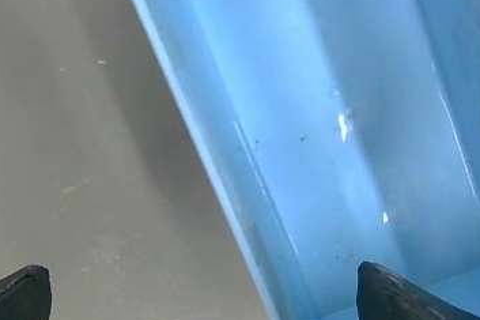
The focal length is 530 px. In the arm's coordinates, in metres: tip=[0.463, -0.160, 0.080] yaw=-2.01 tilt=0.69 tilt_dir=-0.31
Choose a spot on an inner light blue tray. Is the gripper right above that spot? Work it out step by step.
Inner light blue tray: pixel (328, 21)
Spot straight below the gripper: (217, 232)
Error right in the image ≈ 0.038 m
Error up in the image ≈ 0.074 m
Image right, in the arm's axes = (cos(yaw), sin(yaw)) = (cos(-2.01), sin(-2.01)) = (-0.425, -0.905)
Image up, in the arm's axes = (-sin(yaw), cos(yaw)) = (0.905, -0.425)
Move = error right × image right + error up × image up = 0.038 × (-0.425, -0.905) + 0.074 × (0.905, -0.425) = (0.051, -0.066) m
Goal = tip + move = (0.463, -0.160) + (0.051, -0.066) = (0.514, -0.226) m
Length of the move = √(0.051² + (-0.066)²) = 0.083 m
Lined up (within 0.02 m)? 0.083 ≥ 0.02, so no
